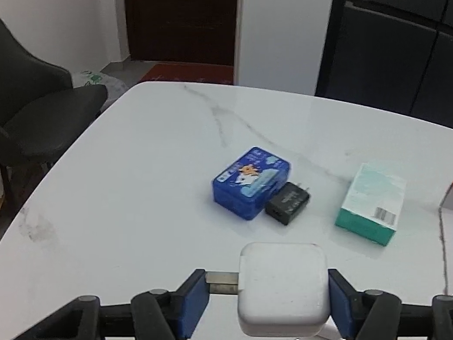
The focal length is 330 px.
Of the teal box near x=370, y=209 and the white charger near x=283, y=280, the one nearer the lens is the white charger.
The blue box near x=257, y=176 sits 37.9 centimeters from the camera.
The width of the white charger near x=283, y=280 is 3.8 centimeters.
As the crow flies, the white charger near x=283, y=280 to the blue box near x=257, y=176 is 25.3 centimeters.
